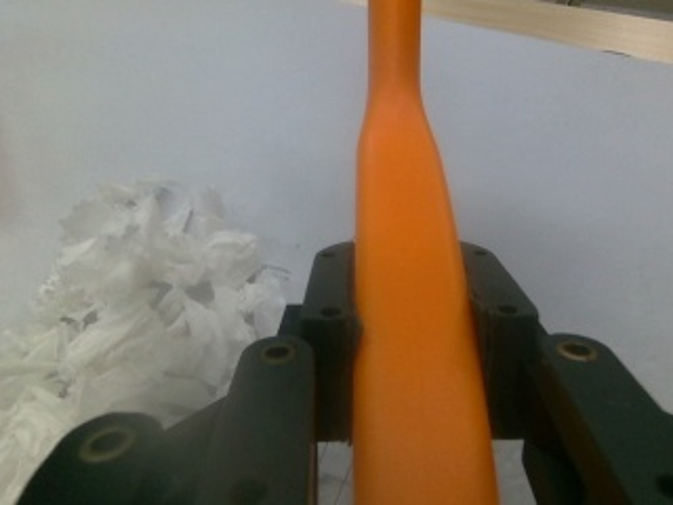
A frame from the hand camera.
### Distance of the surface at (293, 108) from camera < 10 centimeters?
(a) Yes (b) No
b

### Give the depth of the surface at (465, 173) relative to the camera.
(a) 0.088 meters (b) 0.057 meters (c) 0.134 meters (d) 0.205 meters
d

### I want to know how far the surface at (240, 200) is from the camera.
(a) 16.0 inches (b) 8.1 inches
b

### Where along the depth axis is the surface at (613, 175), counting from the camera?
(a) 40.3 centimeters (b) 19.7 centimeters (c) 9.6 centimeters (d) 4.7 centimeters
b

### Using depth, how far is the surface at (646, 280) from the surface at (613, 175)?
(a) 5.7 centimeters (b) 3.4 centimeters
a

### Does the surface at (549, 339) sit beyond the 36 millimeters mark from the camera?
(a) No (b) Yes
b

